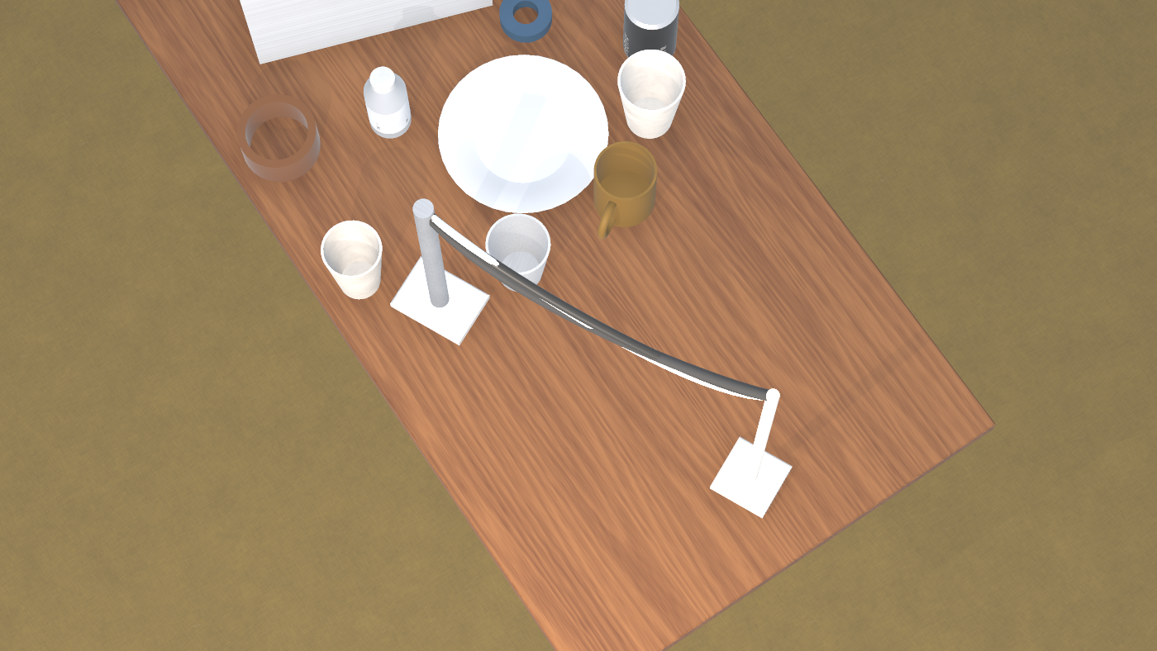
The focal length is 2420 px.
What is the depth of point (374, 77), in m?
2.874
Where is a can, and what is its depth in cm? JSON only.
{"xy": [650, 26], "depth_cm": 289.9}
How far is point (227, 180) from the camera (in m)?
3.918
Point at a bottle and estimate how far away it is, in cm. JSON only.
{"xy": [387, 103], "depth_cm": 289.5}
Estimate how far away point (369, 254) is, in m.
2.903
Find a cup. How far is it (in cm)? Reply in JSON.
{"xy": [354, 258], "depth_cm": 292.3}
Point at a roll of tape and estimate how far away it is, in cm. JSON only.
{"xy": [268, 112], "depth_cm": 297.4}
